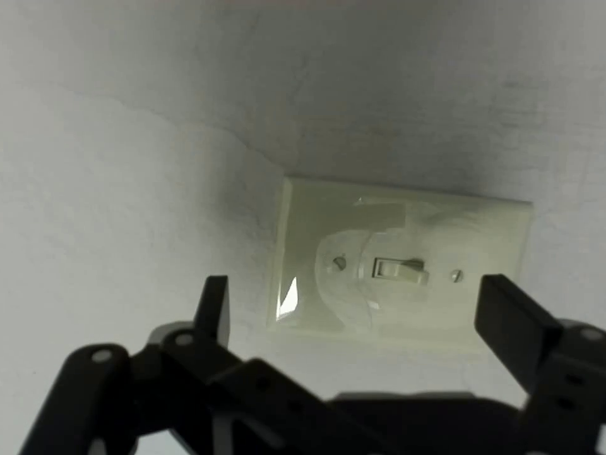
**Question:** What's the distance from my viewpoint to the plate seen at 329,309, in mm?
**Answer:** 240

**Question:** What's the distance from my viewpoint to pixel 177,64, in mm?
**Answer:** 212

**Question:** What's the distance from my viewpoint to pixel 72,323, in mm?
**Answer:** 229

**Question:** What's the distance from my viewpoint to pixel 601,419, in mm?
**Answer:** 86

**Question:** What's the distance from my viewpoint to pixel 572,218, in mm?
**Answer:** 243

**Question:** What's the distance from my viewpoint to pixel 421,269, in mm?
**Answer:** 239

